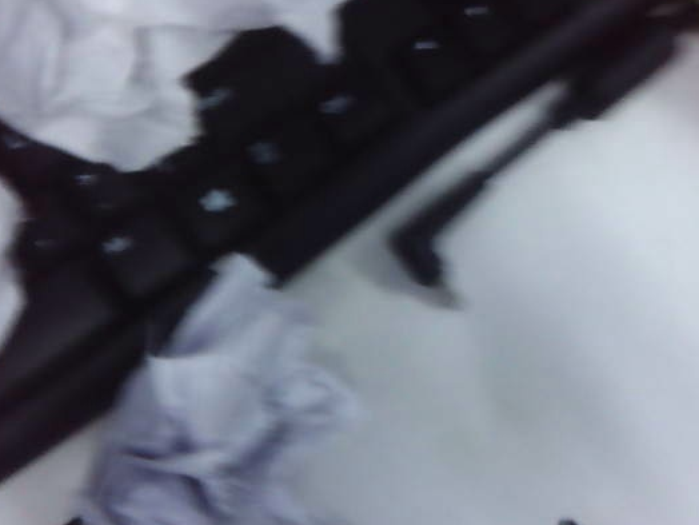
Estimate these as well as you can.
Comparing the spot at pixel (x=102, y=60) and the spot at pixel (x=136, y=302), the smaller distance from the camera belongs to the spot at pixel (x=102, y=60).
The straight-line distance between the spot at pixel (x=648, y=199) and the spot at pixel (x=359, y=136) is 90 mm.
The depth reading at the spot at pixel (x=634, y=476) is 165 mm.
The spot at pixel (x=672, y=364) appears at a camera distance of 171 mm.
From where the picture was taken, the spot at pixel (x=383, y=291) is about 177 mm away.
